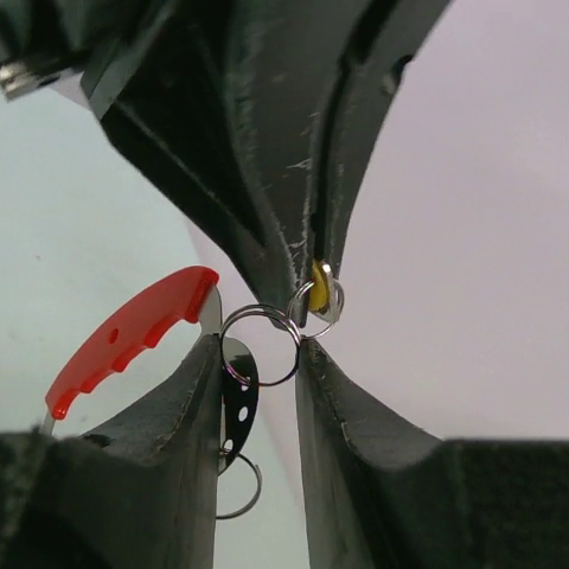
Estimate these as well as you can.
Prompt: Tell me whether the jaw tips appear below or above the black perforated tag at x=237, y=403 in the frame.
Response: Above.

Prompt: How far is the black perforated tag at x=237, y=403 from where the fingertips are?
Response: 2.1 centimetres.

